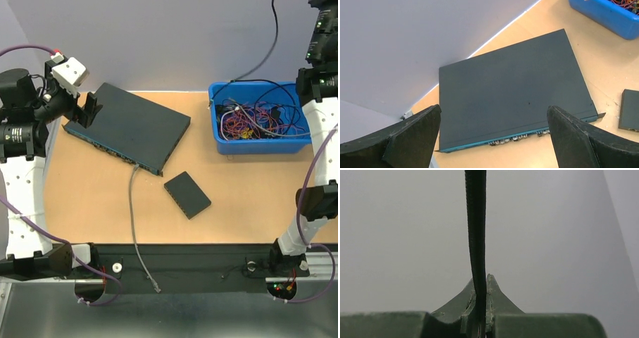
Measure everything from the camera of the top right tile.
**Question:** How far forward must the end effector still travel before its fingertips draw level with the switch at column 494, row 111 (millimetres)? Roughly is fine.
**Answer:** 219 mm.

